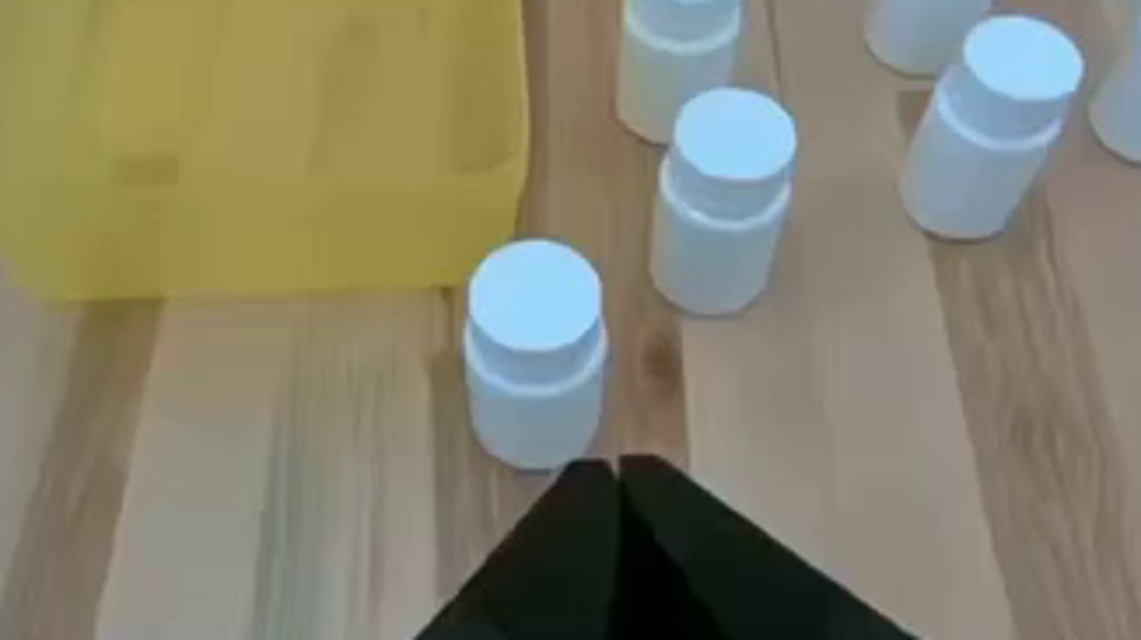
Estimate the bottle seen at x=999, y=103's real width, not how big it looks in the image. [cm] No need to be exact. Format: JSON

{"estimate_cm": 4}

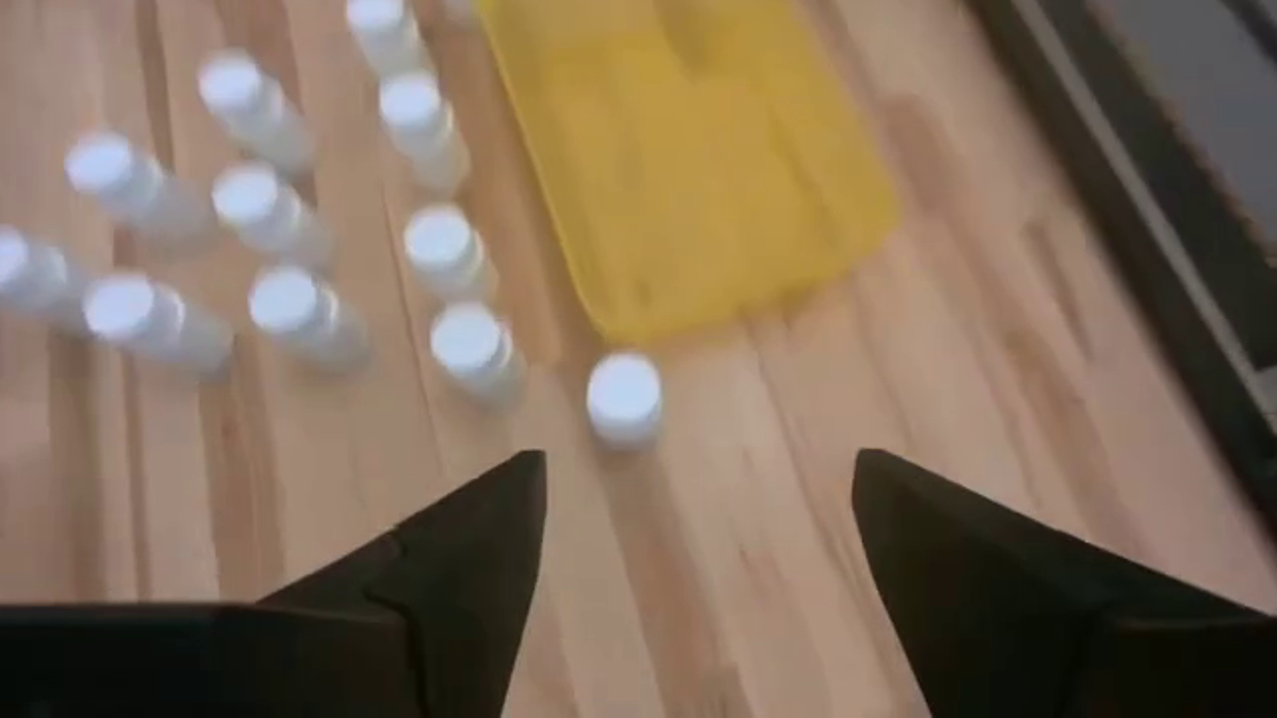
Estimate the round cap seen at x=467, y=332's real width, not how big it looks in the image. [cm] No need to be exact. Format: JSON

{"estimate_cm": 4}

